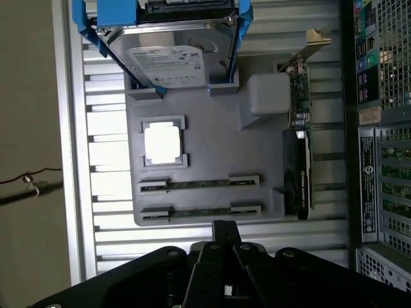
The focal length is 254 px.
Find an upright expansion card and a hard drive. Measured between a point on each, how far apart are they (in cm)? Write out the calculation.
Upright expansion card: pixel (297, 160), depth ≈ 24.7 cm
Hard drive: pixel (171, 63), depth ≈ 23.1 cm
Offset in the image plane ≈ 15.0 cm
Depth offset = 24.7 − 23.1 = 1.6 cm
Straight-line distance = √(offset in the image plane² + depth offset²) = √(15.0² + 1.6²) = 15.1 cm
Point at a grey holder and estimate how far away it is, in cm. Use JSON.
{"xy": [258, 154], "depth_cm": 31.6}
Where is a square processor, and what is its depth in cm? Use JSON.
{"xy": [162, 142], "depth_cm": 30.5}
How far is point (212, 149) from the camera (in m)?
0.32
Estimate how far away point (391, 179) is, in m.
0.28
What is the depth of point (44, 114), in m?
1.20
